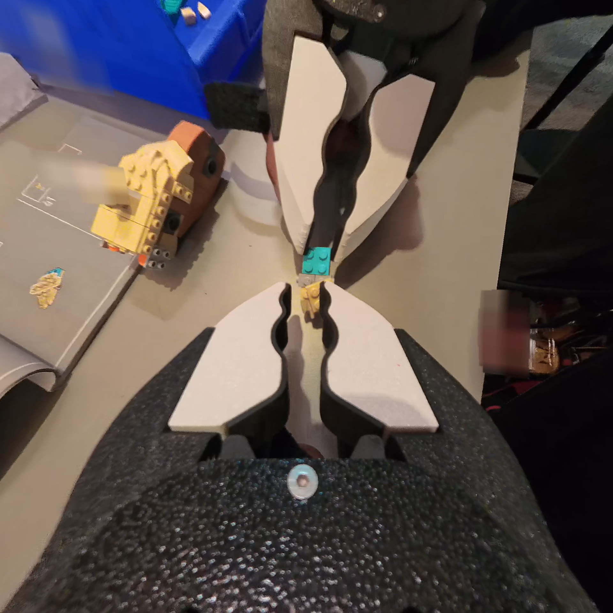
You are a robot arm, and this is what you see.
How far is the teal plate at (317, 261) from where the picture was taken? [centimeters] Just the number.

15.3

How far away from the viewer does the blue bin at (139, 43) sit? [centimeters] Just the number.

17.4

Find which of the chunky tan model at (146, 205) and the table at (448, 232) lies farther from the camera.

table

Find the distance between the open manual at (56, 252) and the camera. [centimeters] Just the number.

19.4

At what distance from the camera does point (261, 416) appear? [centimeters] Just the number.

6.8

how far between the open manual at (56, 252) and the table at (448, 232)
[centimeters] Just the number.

29.6

